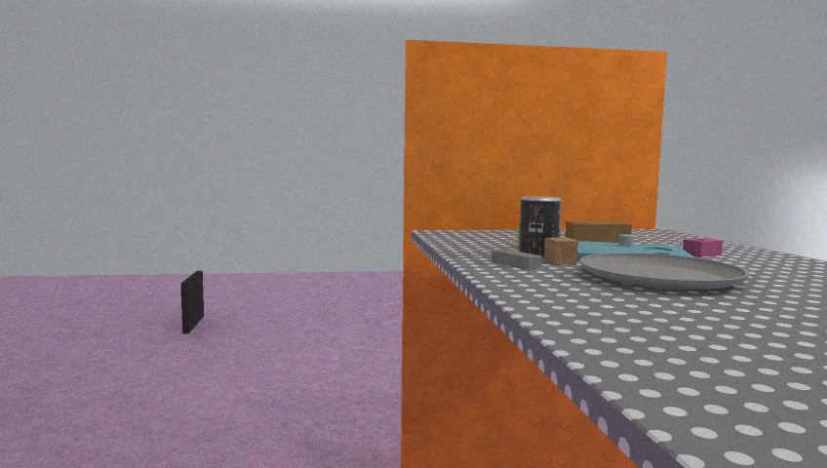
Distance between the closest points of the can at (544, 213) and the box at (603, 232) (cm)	13.8
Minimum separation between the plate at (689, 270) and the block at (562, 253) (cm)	2.9
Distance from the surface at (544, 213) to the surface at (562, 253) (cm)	9.3
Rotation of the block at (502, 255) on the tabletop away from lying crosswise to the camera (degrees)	56
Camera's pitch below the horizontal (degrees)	7
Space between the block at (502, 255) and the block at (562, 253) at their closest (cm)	4.2
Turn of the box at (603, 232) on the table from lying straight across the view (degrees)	5
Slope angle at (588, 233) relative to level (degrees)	90
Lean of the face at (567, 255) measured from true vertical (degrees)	0
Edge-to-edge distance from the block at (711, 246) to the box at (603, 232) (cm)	12.5
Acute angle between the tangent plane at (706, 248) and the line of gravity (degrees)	0
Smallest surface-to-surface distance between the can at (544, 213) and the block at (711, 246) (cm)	25.7
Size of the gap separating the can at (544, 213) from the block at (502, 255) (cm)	6.1
